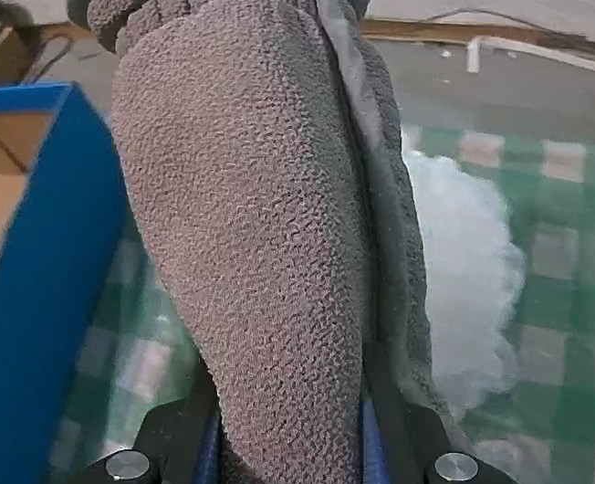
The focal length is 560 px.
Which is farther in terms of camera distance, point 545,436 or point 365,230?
point 545,436

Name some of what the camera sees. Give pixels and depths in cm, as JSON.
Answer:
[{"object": "box", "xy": [32, 211], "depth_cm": 31.2}, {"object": "grey fleece slipper", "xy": [260, 211], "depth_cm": 10.6}]

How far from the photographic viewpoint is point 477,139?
0.373 m

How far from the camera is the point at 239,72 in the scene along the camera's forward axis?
11.2cm

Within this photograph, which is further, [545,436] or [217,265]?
[545,436]

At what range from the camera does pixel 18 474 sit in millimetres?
305

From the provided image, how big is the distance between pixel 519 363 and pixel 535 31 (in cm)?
74.3

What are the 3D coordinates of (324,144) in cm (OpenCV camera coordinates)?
(0.5, -2.0, 11.3)

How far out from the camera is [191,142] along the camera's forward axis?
0.111m

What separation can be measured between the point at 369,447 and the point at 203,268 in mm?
46

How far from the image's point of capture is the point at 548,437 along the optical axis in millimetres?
296

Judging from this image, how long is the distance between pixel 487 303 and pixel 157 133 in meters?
0.183

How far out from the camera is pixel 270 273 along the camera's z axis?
0.104 meters

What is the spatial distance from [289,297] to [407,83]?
34.01 inches

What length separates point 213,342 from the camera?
10.5 cm

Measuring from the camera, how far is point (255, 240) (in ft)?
0.346

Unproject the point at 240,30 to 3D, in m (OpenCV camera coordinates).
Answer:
(-0.012, -0.045, 0.114)

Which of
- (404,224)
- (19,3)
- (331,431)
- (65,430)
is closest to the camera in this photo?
(331,431)
